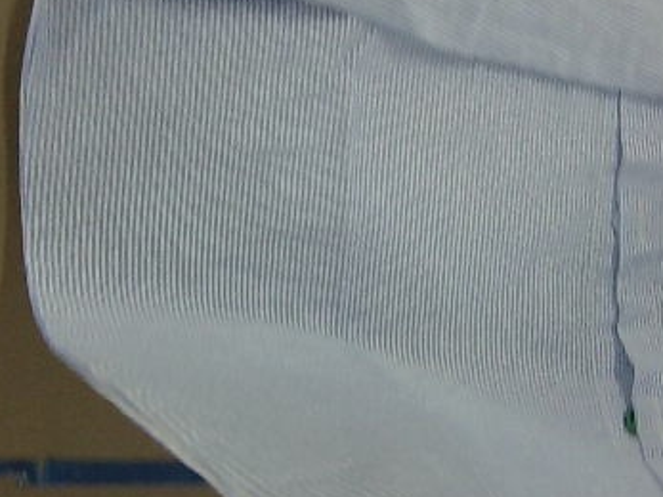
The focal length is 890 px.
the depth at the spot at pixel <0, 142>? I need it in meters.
0.305 meters
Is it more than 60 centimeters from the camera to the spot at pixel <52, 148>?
no
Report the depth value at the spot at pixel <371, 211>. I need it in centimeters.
33.2 centimeters
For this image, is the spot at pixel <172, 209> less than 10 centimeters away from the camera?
no
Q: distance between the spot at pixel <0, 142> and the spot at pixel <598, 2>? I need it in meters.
0.238 meters
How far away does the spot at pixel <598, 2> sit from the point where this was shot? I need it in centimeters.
35.8 centimeters
